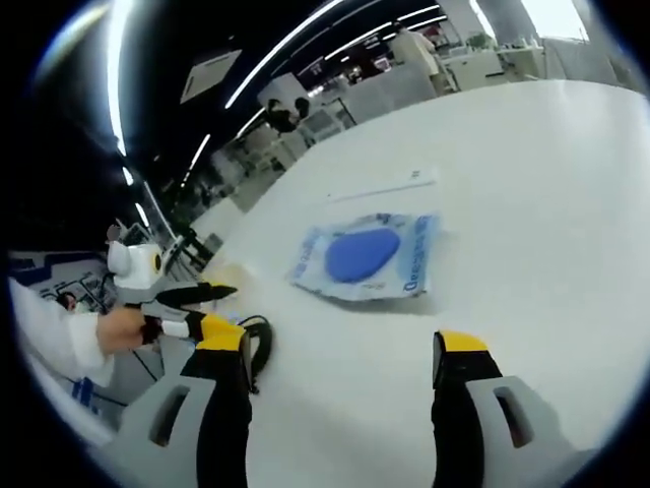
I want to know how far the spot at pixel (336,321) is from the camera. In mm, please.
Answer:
226 mm
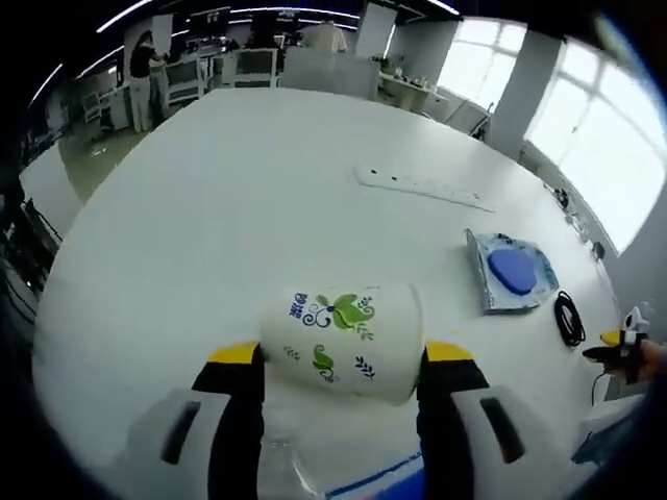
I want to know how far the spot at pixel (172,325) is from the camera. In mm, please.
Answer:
128 mm
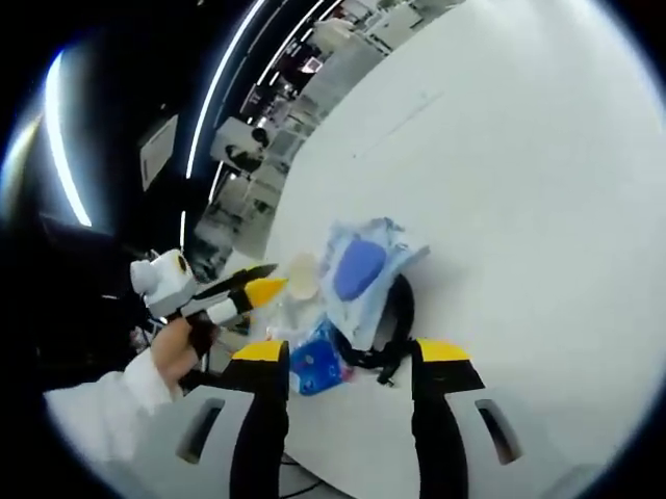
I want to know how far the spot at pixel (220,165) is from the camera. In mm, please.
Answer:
4333 mm
